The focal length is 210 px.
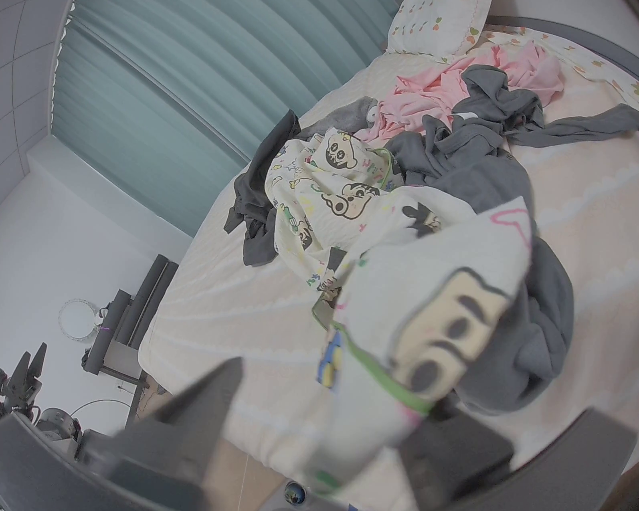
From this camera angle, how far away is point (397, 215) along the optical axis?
0.135m

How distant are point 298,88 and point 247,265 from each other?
1.403 m

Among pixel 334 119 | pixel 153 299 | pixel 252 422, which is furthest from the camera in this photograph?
pixel 153 299

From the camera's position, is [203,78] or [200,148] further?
[200,148]

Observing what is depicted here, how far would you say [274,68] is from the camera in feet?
3.537

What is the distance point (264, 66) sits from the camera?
1065 mm

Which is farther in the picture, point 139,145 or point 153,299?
point 153,299

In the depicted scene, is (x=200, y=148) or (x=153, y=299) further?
(x=153, y=299)

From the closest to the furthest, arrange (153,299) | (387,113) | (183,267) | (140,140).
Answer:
(387,113), (183,267), (140,140), (153,299)

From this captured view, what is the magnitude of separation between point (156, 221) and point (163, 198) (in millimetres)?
417

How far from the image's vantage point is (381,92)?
19.57 inches

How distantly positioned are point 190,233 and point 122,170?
1227 mm

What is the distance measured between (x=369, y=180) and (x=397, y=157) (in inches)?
2.14

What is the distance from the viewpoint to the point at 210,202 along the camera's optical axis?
2086mm

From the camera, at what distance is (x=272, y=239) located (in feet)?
1.231

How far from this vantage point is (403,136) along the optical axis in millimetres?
232

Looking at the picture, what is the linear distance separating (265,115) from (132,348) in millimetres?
2809

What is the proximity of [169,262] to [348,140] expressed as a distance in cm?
287.7

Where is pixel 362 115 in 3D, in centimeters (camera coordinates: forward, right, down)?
(40.2, 10.1, -30.7)

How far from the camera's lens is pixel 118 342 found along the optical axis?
1.546 metres

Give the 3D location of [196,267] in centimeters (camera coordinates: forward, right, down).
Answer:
(80.5, -53.0, 5.2)

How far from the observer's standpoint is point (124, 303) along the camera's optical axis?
1.692m

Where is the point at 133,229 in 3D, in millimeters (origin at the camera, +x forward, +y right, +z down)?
(1970, -2311, -317)
